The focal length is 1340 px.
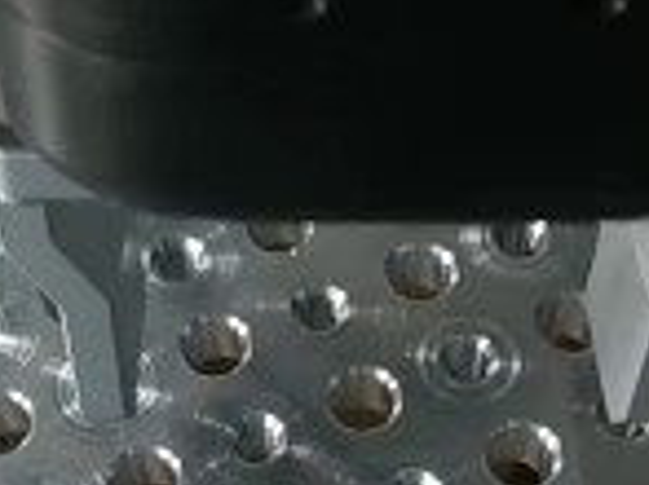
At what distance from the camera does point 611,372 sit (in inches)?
6.22

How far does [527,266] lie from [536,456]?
26 millimetres

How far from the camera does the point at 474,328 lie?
0.558 ft

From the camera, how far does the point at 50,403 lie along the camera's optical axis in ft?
0.541

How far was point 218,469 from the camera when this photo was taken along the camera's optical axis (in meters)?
0.159

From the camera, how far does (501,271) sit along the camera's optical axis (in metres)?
0.175

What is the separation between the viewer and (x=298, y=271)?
6.89 inches

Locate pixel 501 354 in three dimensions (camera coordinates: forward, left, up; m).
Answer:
(0.168, -0.022, -0.014)

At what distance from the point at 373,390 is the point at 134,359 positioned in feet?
0.103

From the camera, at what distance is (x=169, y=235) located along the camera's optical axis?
178 mm

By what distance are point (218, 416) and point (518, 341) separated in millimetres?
39

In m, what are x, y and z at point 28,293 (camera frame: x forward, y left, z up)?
(0.174, 0.039, -0.007)

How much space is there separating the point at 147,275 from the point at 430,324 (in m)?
0.037

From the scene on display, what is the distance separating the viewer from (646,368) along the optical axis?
5.87 inches

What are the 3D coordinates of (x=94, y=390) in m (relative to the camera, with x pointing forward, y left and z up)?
(0.153, 0.027, -0.017)

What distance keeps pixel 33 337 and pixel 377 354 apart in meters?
0.044

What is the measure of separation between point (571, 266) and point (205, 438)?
53mm

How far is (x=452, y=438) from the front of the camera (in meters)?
0.161
